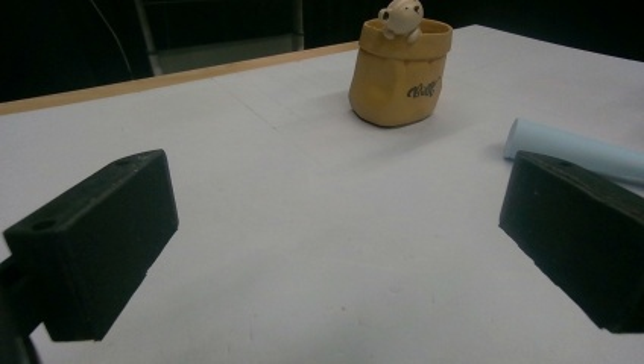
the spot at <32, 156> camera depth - 243 mm
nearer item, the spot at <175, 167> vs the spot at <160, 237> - the spot at <160, 237>
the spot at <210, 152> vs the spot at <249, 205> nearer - the spot at <249, 205>
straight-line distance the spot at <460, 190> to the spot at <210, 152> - 186 mm
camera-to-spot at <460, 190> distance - 224 mm
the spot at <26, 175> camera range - 225 mm
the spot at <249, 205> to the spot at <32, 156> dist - 177 mm
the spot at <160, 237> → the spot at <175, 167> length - 174 mm
